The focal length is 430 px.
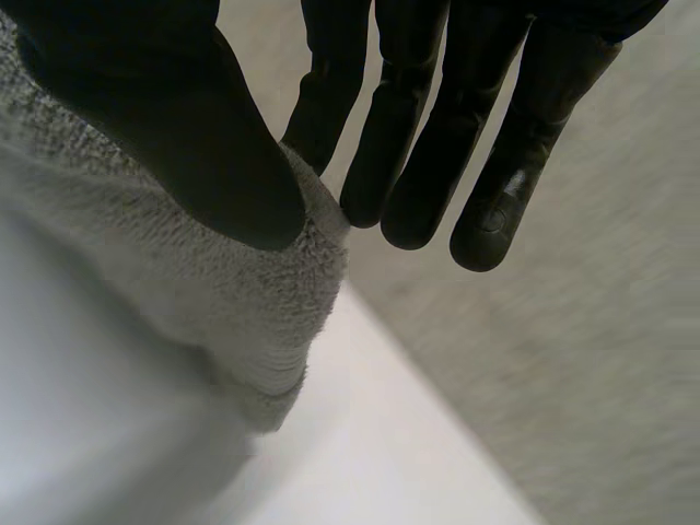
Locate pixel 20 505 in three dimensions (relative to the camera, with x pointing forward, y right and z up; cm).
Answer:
(27.7, -21.1, -16.0)

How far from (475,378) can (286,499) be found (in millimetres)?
361

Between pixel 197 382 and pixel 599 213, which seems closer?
pixel 197 382

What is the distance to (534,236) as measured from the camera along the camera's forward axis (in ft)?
1.980

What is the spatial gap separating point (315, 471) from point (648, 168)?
1.768 ft

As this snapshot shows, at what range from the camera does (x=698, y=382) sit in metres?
0.536

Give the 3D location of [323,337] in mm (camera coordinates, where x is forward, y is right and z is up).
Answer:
(579, -31, -105)

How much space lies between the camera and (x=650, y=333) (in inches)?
21.78

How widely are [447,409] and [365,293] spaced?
22.2cm

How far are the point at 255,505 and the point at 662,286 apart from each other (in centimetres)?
54.2

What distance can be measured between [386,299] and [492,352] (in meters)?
0.182

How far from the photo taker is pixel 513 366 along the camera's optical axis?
2.071 feet

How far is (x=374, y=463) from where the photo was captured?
0.498 meters

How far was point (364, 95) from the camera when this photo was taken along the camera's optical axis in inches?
27.19

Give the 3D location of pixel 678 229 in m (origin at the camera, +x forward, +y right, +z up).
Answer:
(0.531, 0.414, 0.037)

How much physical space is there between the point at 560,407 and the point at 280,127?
24.92 inches

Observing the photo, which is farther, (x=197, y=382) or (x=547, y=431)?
(x=547, y=431)

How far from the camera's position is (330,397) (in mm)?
515

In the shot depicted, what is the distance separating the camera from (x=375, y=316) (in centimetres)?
71.3

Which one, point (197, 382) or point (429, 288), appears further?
point (429, 288)

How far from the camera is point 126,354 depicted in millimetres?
375
